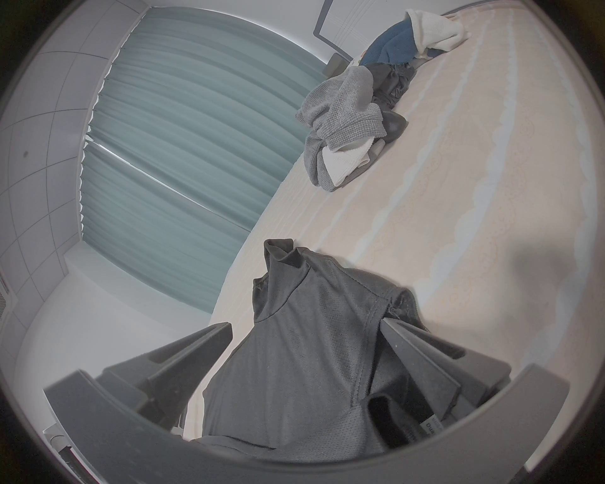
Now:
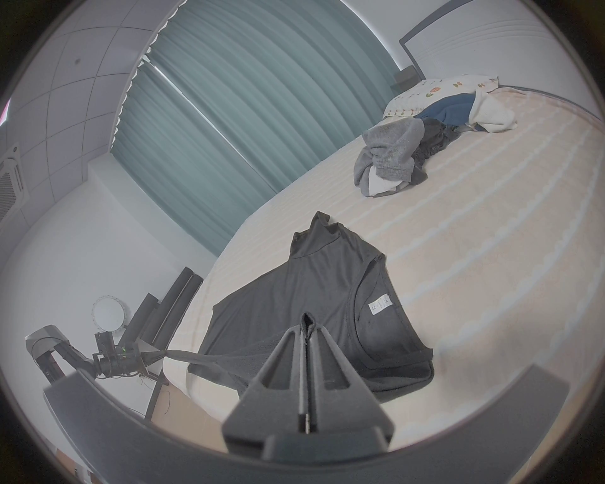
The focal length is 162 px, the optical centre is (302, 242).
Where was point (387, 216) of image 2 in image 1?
[375, 202]
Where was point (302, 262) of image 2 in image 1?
[269, 327]
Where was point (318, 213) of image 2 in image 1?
[266, 243]
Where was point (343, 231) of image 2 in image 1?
[310, 260]
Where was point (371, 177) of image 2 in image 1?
[328, 160]
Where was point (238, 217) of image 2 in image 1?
[223, 270]
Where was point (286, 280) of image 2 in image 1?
[256, 361]
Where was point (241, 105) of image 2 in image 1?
[186, 156]
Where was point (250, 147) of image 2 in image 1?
[209, 195]
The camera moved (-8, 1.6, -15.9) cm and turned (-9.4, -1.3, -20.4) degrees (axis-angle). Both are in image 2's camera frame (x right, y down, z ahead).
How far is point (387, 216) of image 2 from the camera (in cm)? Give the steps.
Match in image 1: (375, 202)
Lens distortion: too large to triangulate
Depth by eye ≈ 32.0 cm
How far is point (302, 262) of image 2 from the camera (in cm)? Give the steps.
Match in image 1: (269, 327)
Lens distortion: too large to triangulate
Depth by eye ≈ 40.6 cm
